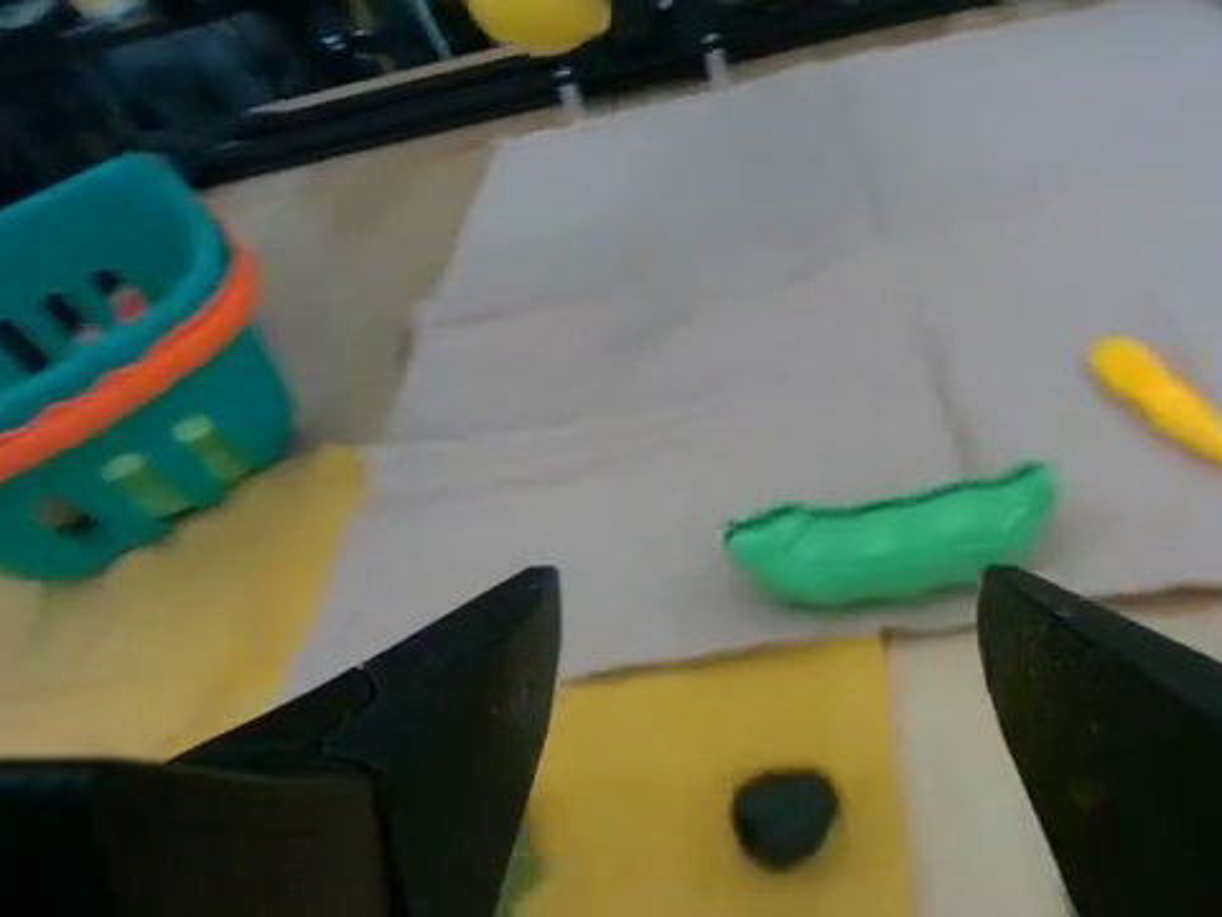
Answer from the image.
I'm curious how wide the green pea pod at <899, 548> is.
About 1.1 in.
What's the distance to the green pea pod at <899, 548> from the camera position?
About 9.0 in.
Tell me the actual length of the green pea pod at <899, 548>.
About 3.3 in.
